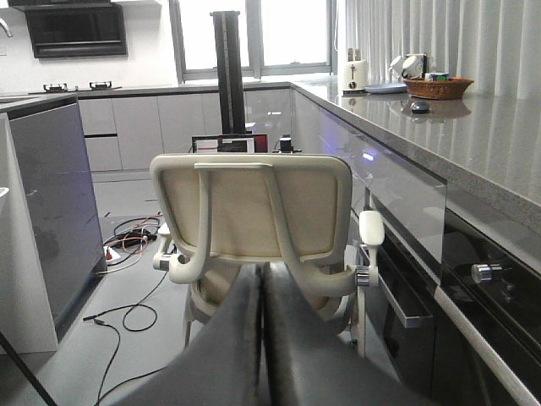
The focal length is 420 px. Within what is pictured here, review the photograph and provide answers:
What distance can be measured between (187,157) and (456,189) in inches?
20.46

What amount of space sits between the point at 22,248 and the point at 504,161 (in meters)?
1.516

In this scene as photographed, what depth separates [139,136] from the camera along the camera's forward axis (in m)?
3.899

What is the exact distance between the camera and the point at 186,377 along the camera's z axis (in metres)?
0.066

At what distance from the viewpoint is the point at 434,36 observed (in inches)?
88.78

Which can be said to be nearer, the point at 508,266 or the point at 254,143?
the point at 508,266

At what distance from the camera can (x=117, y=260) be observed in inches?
91.77

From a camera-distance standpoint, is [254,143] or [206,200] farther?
[254,143]

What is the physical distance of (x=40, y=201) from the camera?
1589 millimetres

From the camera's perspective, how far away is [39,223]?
5.139 feet

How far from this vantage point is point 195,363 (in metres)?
0.070

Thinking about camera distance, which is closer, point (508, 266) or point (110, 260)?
point (508, 266)

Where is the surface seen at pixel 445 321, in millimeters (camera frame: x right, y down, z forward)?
(384, 288, 881)

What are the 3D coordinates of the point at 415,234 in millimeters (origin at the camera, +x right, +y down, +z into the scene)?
(369, 121, 1004)

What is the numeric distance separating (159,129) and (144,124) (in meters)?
0.136

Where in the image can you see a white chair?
(254,198)

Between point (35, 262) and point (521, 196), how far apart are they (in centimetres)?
153.8

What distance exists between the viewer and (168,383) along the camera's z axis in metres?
0.064
